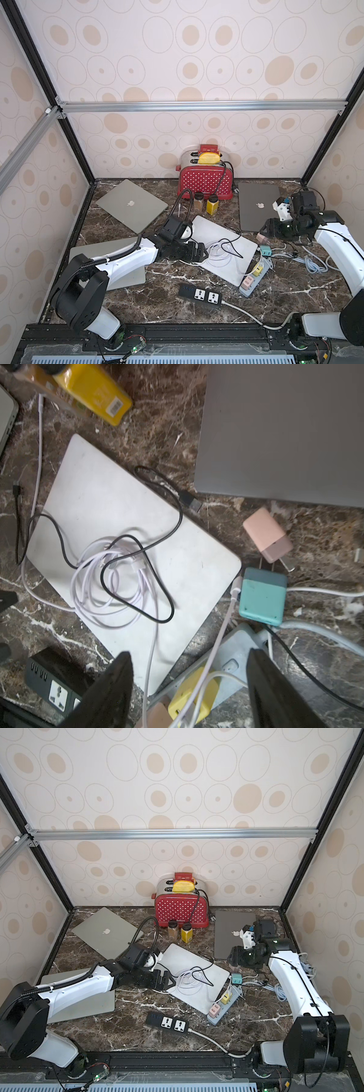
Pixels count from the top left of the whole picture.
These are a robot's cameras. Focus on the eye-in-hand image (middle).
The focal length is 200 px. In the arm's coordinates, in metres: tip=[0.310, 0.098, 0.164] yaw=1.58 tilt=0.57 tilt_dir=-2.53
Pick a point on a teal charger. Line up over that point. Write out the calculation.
Teal charger: at (263, 596)
Spot straight below the gripper: (232, 597)
Gap right in the image ≈ 0.030 m
Gap up in the image ≈ 0.004 m
Image right, in the arm's axes = (cos(yaw), sin(yaw)) = (cos(1.58), sin(1.58)) = (-0.009, 1.000)
Image up, in the arm's axes = (-sin(yaw), cos(yaw)) = (-1.000, -0.009)
Move = gap right × image right + gap up × image up = 0.030 × (-0.009, 1.000) + 0.004 × (-1.000, -0.009) = (-0.004, 0.030) m
Target = tip + move = (0.310, 0.098) + (-0.004, 0.030) = (0.306, 0.128) m
Length of the move = √((-0.004)² + 0.030²) = 0.030 m
Lined up before the move (within 0.02 m)? 0.030 ≥ 0.02, so no
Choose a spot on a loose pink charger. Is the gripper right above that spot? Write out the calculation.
Loose pink charger: at (266, 534)
Spot straight below the gripper: (232, 597)
Gap right in the image ≈ 0.033 m
Gap up in the image ≈ 0.061 m
Image right, in the arm's axes = (cos(yaw), sin(yaw)) = (cos(1.58), sin(1.58)) = (-0.009, 1.000)
Image up, in the arm's axes = (-sin(yaw), cos(yaw)) = (-1.000, -0.009)
Move = gap right × image right + gap up × image up = 0.033 × (-0.009, 1.000) + 0.061 × (-1.000, -0.009) = (-0.061, 0.032) m
Target = tip + move = (0.310, 0.098) + (-0.061, 0.032) = (0.249, 0.130) m
Length of the move = √((-0.061)² + 0.032²) = 0.069 m
Lined up (within 0.02 m)? 0.069 ≥ 0.02, so no
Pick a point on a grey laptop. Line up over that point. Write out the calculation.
Grey laptop: at (326, 427)
Spot straight below the gripper: (232, 597)
Gap right in the image ≈ 0.085 m
Gap up in the image ≈ 0.156 m
Image right, in the arm's axes = (cos(yaw), sin(yaw)) = (cos(1.58), sin(1.58)) = (-0.009, 1.000)
Image up, in the arm's axes = (-sin(yaw), cos(yaw)) = (-1.000, -0.009)
Move = gap right × image right + gap up × image up = 0.085 × (-0.009, 1.000) + 0.156 × (-1.000, -0.009) = (-0.157, 0.084) m
Target = tip + move = (0.310, 0.098) + (-0.157, 0.084) = (0.153, 0.182) m
Length of the move = √((-0.157)² + 0.084²) = 0.178 m
Lined up before the move (within 0.02 m)? 0.178 ≥ 0.02, so no
